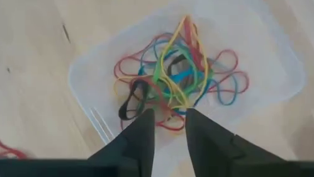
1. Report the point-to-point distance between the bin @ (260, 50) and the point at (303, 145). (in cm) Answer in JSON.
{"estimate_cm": 13.8}
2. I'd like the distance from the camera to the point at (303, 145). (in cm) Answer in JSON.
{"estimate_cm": 28.0}
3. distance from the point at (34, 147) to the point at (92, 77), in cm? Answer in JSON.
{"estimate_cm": 11.3}
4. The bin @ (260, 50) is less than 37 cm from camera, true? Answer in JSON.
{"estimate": true}
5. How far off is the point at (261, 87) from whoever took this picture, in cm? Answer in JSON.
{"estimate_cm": 27.8}
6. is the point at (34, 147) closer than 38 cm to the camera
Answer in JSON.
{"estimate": true}
